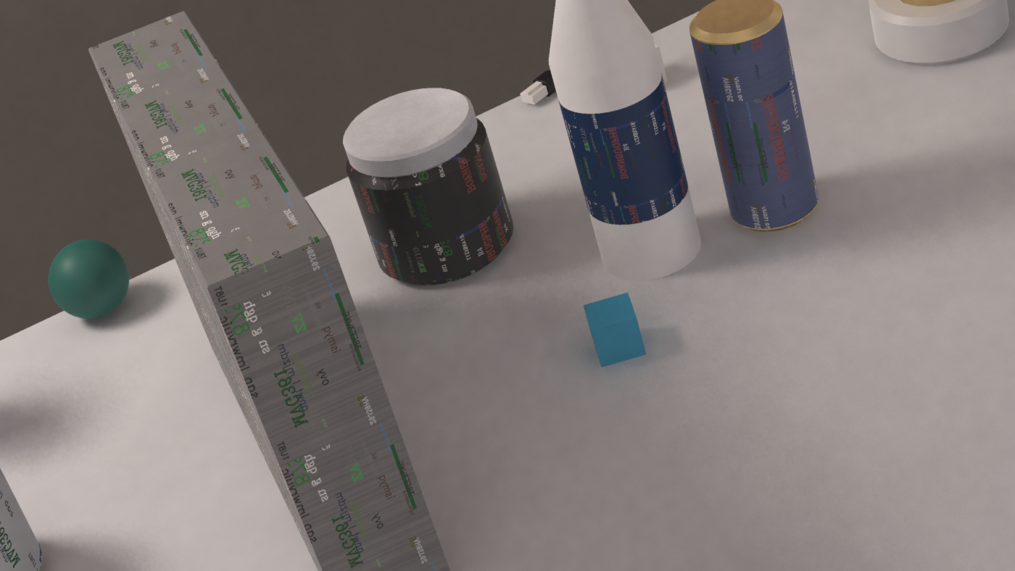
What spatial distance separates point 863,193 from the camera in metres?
1.18

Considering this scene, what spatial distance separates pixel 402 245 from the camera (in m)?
1.20

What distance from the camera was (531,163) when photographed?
1305 millimetres

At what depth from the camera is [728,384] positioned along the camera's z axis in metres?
1.06

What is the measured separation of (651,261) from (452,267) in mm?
126

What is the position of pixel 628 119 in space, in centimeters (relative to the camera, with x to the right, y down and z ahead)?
(6.7, -9.2, 110.2)

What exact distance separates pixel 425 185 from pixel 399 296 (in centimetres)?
8.2

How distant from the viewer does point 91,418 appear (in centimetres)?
118.8

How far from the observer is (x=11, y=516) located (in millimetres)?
1047

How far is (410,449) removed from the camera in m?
1.08

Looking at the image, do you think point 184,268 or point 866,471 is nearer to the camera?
point 866,471

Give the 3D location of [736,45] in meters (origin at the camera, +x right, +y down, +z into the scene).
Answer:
(0.127, -0.133, 1.097)

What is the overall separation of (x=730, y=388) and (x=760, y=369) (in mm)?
21

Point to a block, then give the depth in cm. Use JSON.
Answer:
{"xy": [615, 330], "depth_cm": 109.1}

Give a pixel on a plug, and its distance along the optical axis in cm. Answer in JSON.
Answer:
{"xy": [539, 88], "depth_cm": 136.7}

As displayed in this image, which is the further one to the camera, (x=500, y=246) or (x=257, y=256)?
(x=500, y=246)

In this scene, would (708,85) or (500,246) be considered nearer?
(708,85)

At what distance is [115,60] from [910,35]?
0.51 metres

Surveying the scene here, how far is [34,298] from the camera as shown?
5.493 ft
